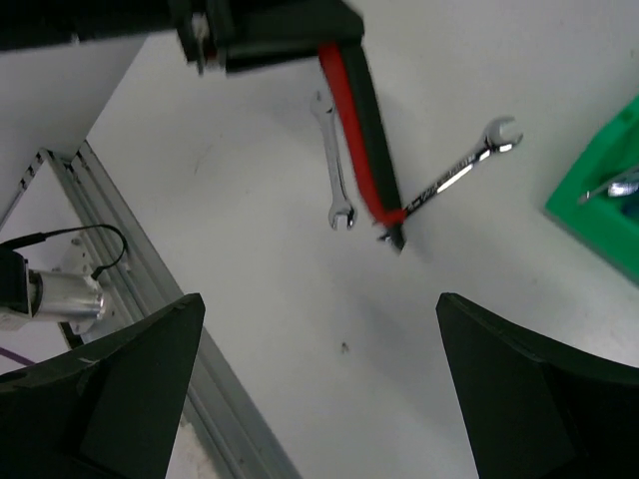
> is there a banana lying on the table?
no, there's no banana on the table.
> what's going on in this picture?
a black and red robot finger hangs over a pale work surface with two metal wrenches on it, with part of a green bin at the right and a metal rail at the left.
> which one closer to camera, the point near column 354, row 130 or the point near column 150, row 299?
The point near column 354, row 130.
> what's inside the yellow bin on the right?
the bin is green, and it has a shiny metal item in it
> Looking at this photo, what's the depth of the spot at pixel column 36, row 452?
~6.4 cm.
> Let me know the depth of the spot at pixel column 149, row 54.
~60.4 cm.
> What's the z-distance of the spot at pixel column 180, row 438 from the camera?
~42.5 cm.
